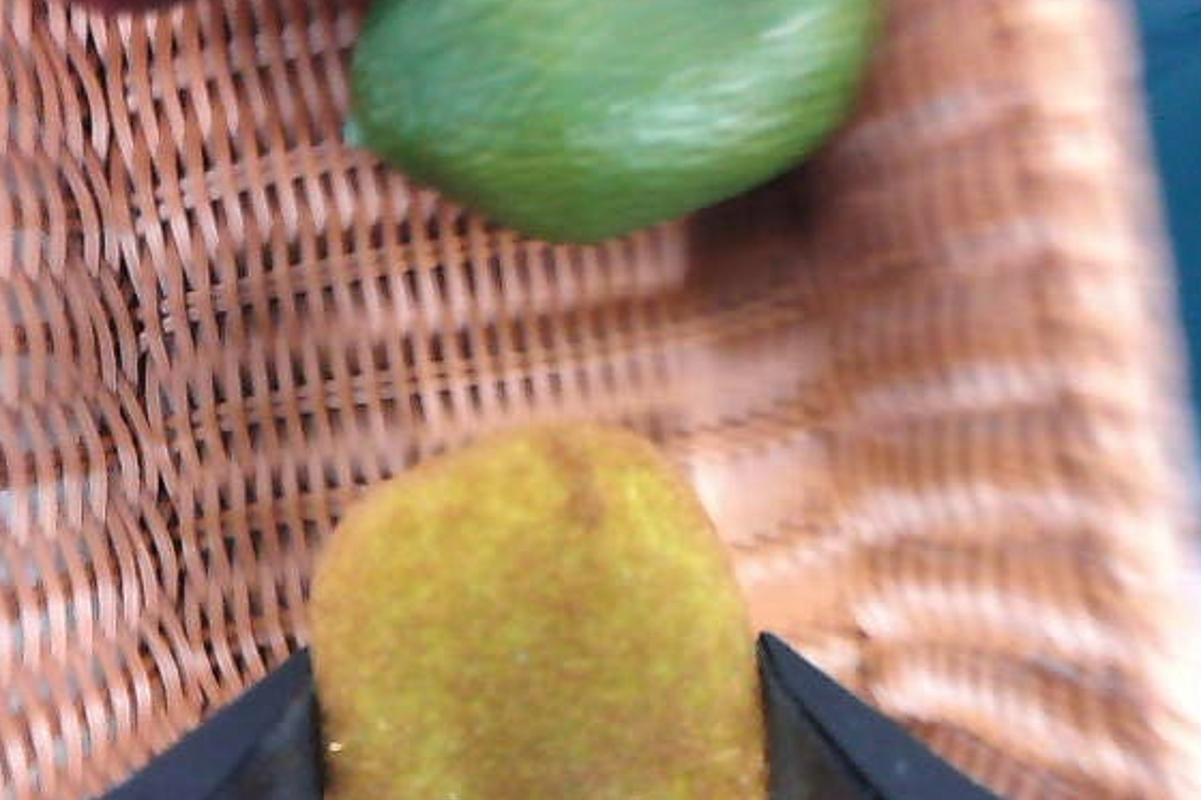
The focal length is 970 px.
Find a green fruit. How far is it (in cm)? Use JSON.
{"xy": [616, 67], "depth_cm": 13.6}
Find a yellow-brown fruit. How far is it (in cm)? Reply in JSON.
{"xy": [541, 691], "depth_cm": 9.8}
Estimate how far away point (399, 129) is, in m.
0.15
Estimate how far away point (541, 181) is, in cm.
14.6
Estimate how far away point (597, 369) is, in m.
0.19
